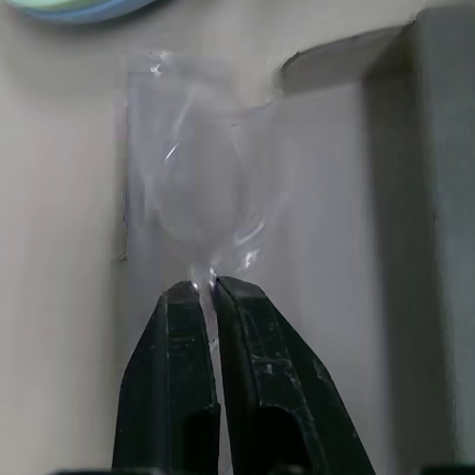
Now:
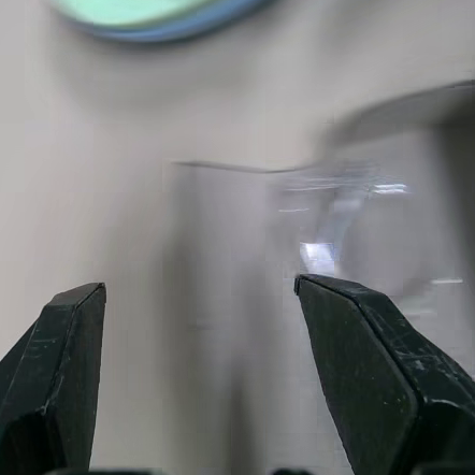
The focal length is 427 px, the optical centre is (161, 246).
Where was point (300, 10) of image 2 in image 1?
out of view
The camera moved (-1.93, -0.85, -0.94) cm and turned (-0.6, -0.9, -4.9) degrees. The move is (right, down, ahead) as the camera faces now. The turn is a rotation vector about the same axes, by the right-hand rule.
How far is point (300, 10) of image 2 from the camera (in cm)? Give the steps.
Same point in image 1: out of view, so can't triangulate
Estimated depth ≈ 19.9 cm
